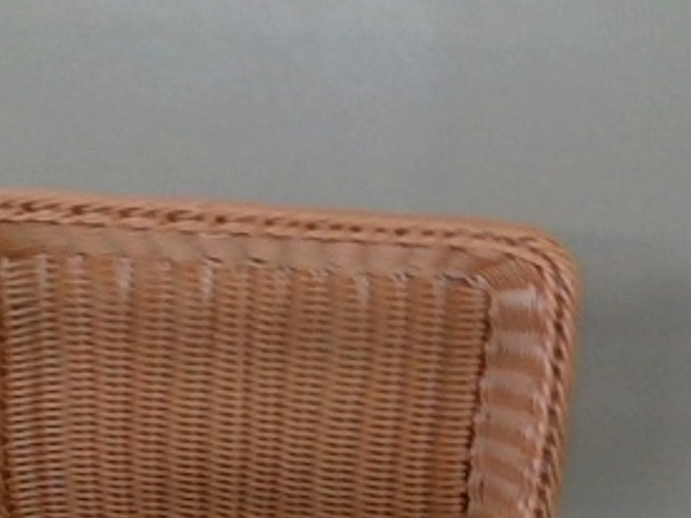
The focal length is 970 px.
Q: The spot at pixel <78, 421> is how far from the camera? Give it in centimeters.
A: Approximately 54.5 cm.
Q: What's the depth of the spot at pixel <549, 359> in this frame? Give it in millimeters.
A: Around 489 mm.
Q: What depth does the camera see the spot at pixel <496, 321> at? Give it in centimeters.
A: Its depth is about 53.9 cm.
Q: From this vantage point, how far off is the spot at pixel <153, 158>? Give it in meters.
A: Close to 0.534 m.
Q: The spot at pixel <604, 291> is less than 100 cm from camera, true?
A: Yes
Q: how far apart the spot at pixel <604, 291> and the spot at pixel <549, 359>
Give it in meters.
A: approx 0.079 m
